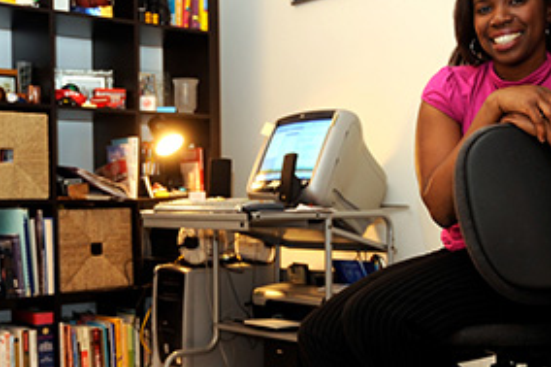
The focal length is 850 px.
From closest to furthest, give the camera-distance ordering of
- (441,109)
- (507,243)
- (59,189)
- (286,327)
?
(507,243) → (441,109) → (286,327) → (59,189)

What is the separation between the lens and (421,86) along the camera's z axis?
10.2ft

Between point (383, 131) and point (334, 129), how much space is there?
48cm

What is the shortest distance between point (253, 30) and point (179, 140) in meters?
0.68

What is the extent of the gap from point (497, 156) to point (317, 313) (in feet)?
1.57

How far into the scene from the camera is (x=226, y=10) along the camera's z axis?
13.5 ft

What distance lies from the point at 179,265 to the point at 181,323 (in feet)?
0.79

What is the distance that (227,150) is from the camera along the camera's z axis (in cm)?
410

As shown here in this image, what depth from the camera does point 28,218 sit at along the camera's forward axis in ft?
10.5

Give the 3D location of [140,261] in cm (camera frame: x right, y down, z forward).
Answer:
(-54, 31, 345)

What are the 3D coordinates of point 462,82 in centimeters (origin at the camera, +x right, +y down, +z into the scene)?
(36, -19, 163)

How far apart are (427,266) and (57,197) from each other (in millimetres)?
2103

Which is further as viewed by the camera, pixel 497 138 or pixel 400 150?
pixel 400 150

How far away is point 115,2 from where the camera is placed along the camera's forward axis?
3.59 meters

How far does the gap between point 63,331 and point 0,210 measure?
0.50 meters

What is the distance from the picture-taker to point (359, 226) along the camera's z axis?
3157mm

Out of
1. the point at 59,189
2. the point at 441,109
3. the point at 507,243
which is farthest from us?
the point at 59,189

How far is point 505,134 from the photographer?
1299mm

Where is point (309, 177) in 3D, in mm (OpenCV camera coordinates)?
(114, -18, 2824)

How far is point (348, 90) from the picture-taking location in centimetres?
343

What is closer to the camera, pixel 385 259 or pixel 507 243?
pixel 507 243

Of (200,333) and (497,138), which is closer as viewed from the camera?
(497,138)

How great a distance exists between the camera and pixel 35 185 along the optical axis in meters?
3.22
